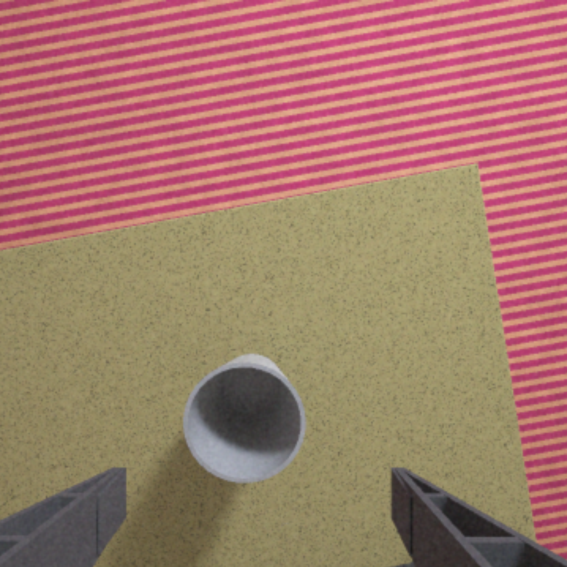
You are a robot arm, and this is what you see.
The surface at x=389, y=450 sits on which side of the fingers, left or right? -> Right
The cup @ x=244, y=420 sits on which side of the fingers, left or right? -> Left
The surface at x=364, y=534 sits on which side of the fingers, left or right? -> Right
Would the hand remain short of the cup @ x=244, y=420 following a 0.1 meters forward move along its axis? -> Yep
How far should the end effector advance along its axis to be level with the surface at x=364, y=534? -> ~26.6 centimeters
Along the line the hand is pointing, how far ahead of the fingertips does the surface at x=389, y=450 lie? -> ~26.4 centimeters
